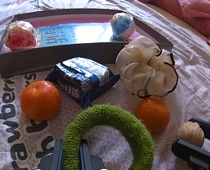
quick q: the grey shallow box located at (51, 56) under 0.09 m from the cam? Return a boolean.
false

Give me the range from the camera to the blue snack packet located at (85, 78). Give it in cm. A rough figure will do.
It's 15 cm away.

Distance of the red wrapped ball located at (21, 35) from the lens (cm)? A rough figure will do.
About 19 cm from the camera.

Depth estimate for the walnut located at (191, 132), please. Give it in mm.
Estimated at 119 mm.

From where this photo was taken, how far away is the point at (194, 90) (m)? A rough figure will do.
The depth is 0.22 m.

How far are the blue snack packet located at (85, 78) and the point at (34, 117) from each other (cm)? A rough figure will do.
I get 6 cm.

